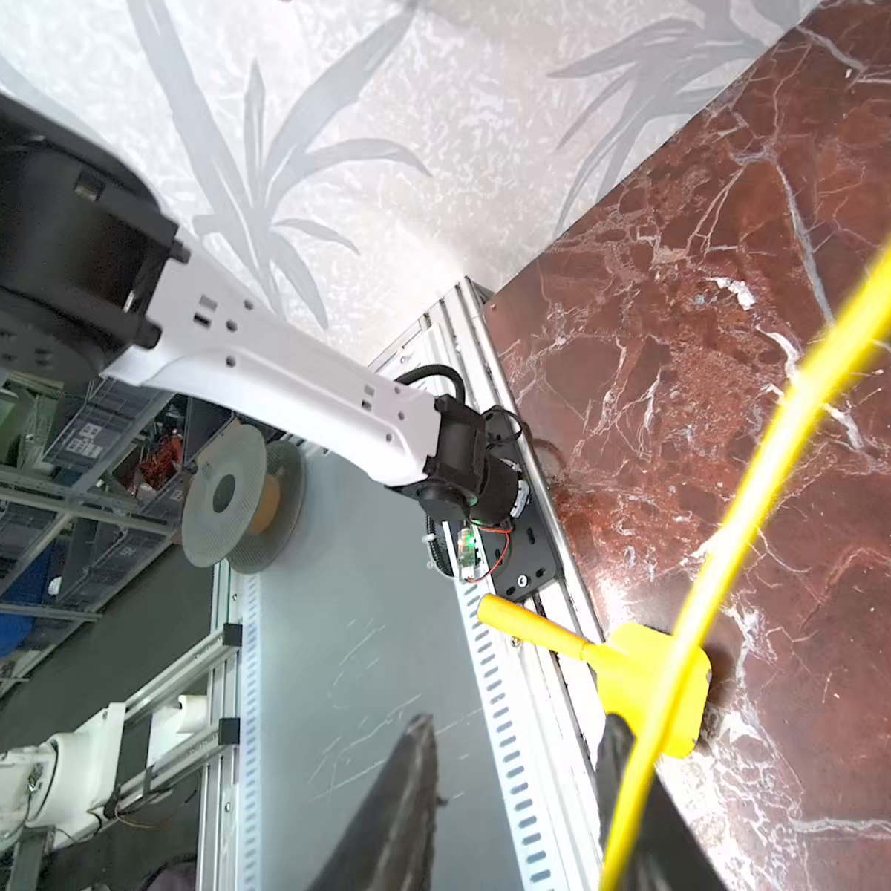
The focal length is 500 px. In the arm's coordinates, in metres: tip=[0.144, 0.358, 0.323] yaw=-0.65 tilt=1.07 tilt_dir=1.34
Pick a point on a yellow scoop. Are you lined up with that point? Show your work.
Yellow scoop: at (629, 660)
Spot straight below the gripper: (795, 718)
Error right in the picture ~ -0.105 m
Error up in the picture ~ 0.038 m
Picture right, in the arm's axes = (cos(yaw), sin(yaw)) = (cos(-0.65), sin(-0.65)) = (0.796, -0.605)
Picture up, in the arm's axes = (-sin(yaw), cos(yaw)) = (0.605, 0.796)
Move = error right * picture right + error up * picture up = -0.105 * (0.796, -0.605) + 0.038 * (0.605, 0.796) = (-0.061, 0.094) m
Target = tip + move = (0.144, 0.358) + (-0.061, 0.094) = (0.083, 0.452) m
Length of the move = sqrt((-0.061)**2 + 0.094**2) = 0.112 m
Lined up (within 0.02 m)? 0.112 >= 0.02, so no
